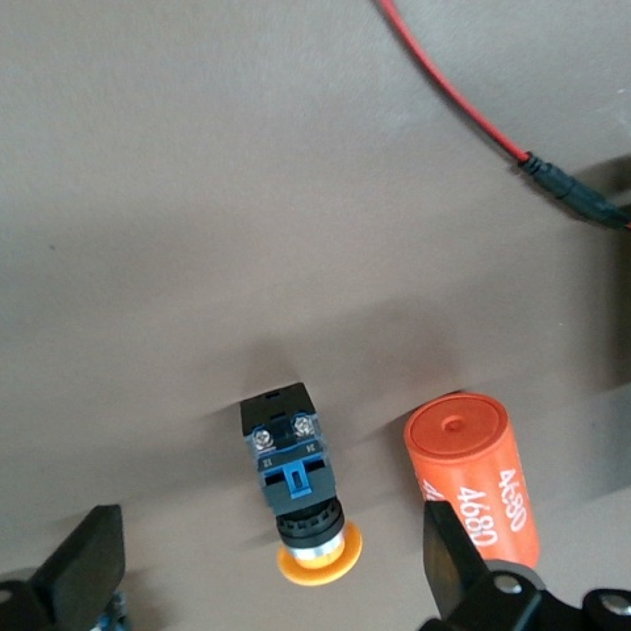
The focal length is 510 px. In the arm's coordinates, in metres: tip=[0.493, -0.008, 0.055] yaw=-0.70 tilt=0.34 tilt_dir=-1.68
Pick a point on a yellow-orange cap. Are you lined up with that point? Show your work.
Yellow-orange cap: pixel (324, 571)
Going straight down, the gripper lands at: (264, 452)
Error right in the image ≈ 0.022 m
Error up in the image ≈ -0.061 m
Image right, in the arm's axes = (cos(yaw), sin(yaw)) = (cos(-0.70), sin(-0.70)) = (0.765, -0.644)
Image up, in the arm's axes = (-sin(yaw), cos(yaw)) = (0.644, 0.765)
Move = error right × image right + error up × image up = 0.022 × (0.765, -0.644) + (-0.061) × (0.644, 0.765) = (-0.022, -0.061) m
Target = tip + move = (0.493, -0.008) + (-0.022, -0.061) = (0.471, -0.069) m
Distance to move = √((-0.022)² + (-0.061)²) = 0.065 m
Lined up (within 0.02 m)? 0.065 ≥ 0.02, so no
